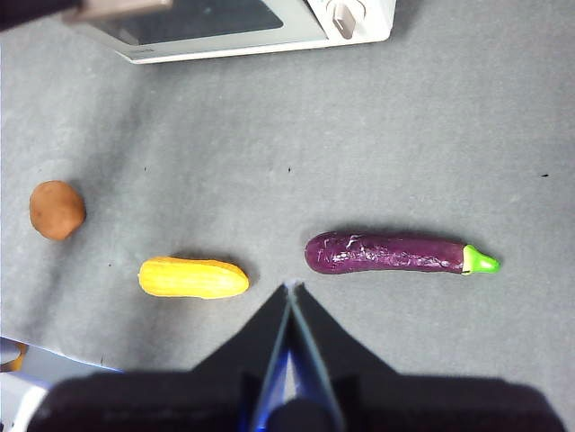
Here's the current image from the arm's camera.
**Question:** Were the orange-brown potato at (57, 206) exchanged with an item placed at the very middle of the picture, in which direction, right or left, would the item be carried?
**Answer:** Left.

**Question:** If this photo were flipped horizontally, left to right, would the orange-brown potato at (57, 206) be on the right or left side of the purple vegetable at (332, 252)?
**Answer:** Right.

